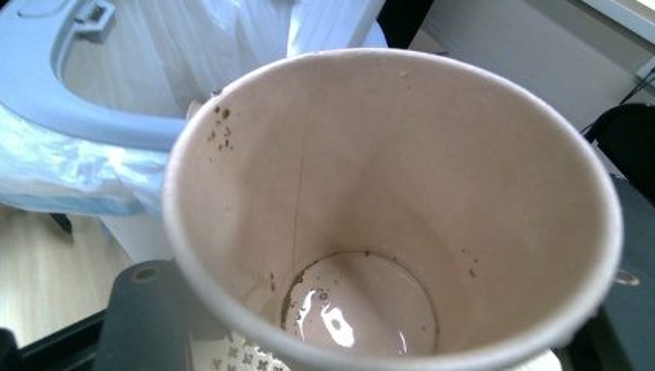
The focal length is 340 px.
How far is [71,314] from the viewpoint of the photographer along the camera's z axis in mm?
314

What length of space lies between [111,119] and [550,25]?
5.001 ft

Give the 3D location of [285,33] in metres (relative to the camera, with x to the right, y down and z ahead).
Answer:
(-0.035, -0.126, 0.278)

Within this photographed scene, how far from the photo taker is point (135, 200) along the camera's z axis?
17.4 cm

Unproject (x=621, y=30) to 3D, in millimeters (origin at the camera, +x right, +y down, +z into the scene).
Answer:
(941, -494, 1066)

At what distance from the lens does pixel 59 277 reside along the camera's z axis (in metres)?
0.331

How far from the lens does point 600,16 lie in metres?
1.102

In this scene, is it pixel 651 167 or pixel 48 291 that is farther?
pixel 651 167

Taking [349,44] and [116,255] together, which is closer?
[349,44]

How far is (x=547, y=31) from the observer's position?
1243 millimetres

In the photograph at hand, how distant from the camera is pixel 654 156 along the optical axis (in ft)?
2.123

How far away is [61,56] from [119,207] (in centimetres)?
8.2

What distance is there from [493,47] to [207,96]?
4.838ft

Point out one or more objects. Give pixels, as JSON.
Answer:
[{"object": "cup", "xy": [386, 209]}]

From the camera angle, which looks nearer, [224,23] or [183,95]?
[224,23]

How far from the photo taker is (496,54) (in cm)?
143.7

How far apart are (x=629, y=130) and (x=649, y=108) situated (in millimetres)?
70

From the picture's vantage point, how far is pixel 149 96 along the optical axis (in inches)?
11.58
